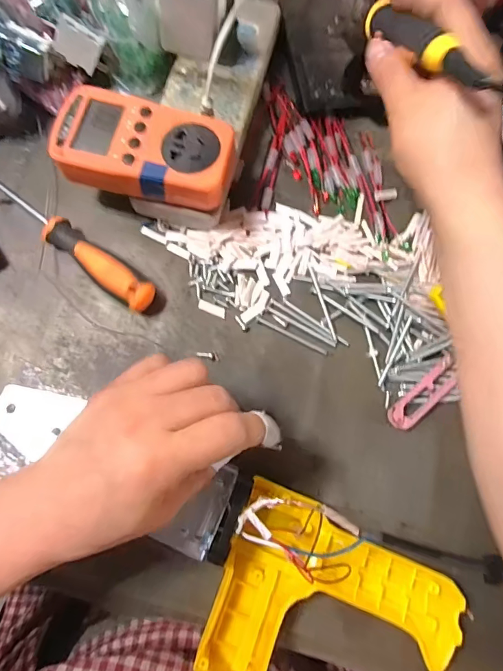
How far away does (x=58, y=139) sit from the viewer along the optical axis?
0.911ft

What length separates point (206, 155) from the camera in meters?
0.283

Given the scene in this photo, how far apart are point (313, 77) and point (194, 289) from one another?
0.230 m

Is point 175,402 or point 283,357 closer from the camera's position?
point 175,402

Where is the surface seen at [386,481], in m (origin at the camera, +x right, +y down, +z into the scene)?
(0.100, 0.108, 0.315)

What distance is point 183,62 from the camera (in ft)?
1.106

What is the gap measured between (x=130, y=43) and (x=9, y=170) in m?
0.152

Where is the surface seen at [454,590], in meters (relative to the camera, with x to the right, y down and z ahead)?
(0.130, 0.163, 0.279)

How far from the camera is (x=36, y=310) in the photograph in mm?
317

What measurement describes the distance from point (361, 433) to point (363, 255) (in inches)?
5.72

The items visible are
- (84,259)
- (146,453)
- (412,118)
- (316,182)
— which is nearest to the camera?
(146,453)

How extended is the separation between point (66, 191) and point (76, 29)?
0.424 ft

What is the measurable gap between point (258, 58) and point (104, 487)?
0.359 meters

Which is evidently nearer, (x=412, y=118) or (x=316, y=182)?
(x=412, y=118)

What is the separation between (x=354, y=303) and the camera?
1.096ft

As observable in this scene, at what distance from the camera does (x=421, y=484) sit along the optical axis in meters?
0.316

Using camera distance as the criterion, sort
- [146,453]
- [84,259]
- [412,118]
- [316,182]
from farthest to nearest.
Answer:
1. [316,182]
2. [84,259]
3. [412,118]
4. [146,453]

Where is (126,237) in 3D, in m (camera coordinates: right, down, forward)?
(-0.105, -0.083, 0.332)

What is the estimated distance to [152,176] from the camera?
28.2 centimetres

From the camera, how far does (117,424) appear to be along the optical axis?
0.197 m

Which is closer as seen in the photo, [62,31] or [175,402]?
[175,402]

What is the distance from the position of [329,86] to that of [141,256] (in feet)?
0.772

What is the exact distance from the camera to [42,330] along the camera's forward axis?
1.030ft
